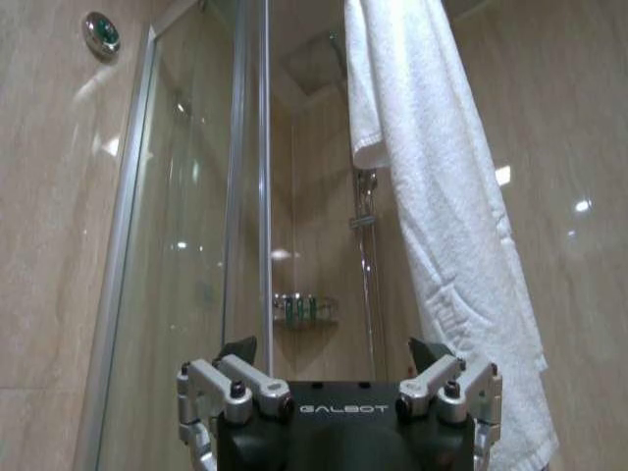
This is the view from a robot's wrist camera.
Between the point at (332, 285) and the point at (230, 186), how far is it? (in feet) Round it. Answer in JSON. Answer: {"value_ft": 3}
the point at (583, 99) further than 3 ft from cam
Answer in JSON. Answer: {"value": true}
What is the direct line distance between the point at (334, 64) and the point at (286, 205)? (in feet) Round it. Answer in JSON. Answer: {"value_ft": 2}
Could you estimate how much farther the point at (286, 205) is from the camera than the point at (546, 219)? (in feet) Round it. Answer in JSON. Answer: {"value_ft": 2}
